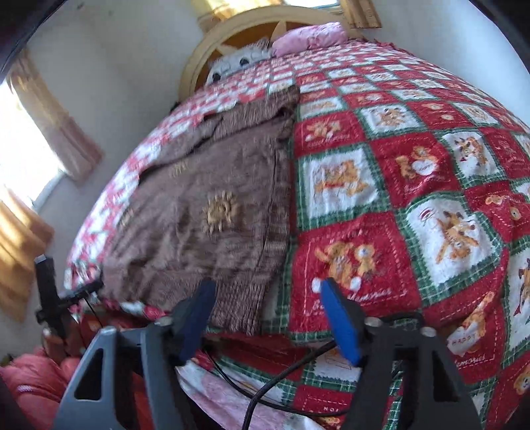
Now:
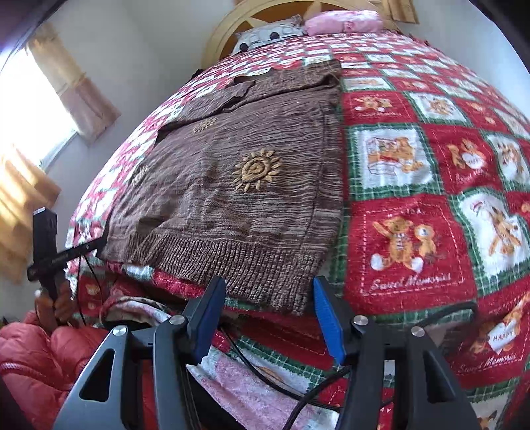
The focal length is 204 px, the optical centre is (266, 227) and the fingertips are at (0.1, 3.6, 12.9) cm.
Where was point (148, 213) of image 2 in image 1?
[136, 256]
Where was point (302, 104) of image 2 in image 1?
[258, 142]
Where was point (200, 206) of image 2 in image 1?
[176, 249]
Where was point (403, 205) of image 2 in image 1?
[345, 229]
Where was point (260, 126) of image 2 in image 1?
[223, 167]
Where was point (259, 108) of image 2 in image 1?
[223, 147]
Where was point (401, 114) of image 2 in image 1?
[349, 135]
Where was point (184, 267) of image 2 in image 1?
[167, 301]
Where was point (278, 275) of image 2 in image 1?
[235, 303]
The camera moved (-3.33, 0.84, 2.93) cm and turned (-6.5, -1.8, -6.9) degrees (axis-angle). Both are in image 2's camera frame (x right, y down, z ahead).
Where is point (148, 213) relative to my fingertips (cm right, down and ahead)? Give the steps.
Same point in image 1: (136, 256)
Lens distortion: too large to triangulate
Depth by eye ≈ 23.4 cm
Right of the camera ≈ -15.4 cm
Down from the camera ≈ -1.8 cm
From the fingertips = (right, down, depth) - fingertips = (-15.4, -1.8, 23.4) - (0.1, 3.6, 12.9) = (-15.5, -5.4, 10.5) cm
Between the fingers? no
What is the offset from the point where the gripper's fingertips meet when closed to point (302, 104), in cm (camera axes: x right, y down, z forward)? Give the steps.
Same point in image 1: (258, 142)
Lens distortion: too large to triangulate
Depth by eye ≈ 22.4 cm
Right of the camera ≈ 4.6 cm
Down from the camera ≈ -15.8 cm
From the fingertips = (right, down, depth) - fingertips = (4.6, -15.8, 22.4) - (0.1, 3.6, 12.9) = (4.5, -19.4, 9.5) cm
Between the fingers? no
